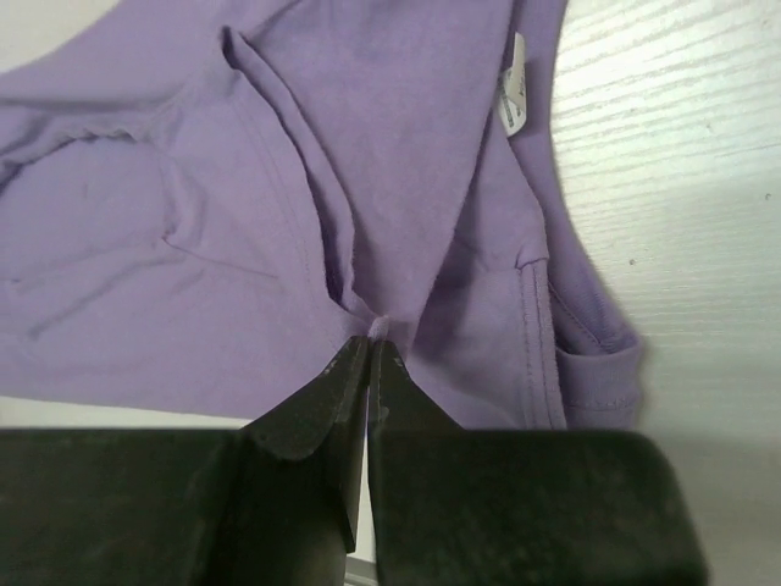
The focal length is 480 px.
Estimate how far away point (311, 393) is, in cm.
9.9
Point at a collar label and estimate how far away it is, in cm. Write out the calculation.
Pixel: (513, 100)
Edge pixels: (512, 47), (512, 134)
Apparent span = 134 - 47 = 87 px
Physical span ≈ 3.1 cm
Depth = focal length * physical span / apparent span = 480 * 3.1 / 87 = 17.1 cm
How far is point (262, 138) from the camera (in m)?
0.23
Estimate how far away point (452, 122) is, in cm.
18.3
